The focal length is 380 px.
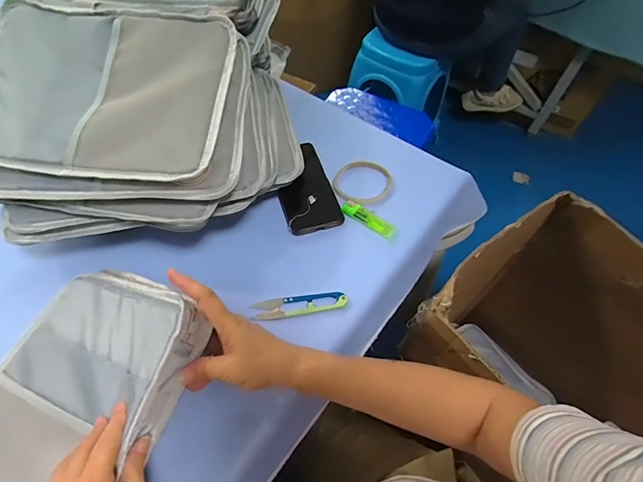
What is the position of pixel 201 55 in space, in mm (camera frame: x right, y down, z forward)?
(-142, -220, 436)

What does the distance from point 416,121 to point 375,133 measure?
359 millimetres

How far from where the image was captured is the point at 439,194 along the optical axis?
685mm

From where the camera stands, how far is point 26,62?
0.41 metres

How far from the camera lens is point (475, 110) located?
163.1 cm

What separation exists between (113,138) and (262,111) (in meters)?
0.20

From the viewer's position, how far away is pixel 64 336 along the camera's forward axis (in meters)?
0.40

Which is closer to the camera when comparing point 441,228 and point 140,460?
point 140,460

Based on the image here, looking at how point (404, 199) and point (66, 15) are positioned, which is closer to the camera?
point (66, 15)

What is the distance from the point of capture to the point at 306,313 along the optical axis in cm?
46.4

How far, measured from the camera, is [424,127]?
996mm

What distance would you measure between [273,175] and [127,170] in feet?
0.60

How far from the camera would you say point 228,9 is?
18.04 inches

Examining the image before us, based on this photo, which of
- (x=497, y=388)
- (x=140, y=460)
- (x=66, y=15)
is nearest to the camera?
(x=140, y=460)

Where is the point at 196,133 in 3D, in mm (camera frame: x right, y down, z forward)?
(-136, -116, 399)

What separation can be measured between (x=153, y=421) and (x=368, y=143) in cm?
55.4

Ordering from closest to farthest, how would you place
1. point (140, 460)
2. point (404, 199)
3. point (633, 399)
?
1. point (140, 460)
2. point (404, 199)
3. point (633, 399)

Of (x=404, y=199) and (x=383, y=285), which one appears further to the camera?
(x=404, y=199)

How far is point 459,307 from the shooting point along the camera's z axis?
1020 millimetres

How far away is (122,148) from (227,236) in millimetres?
184

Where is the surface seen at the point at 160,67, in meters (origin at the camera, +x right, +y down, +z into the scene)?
(-0.191, -0.205, 0.433)

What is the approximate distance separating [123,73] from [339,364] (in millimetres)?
408

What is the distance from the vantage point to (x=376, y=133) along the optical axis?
671mm
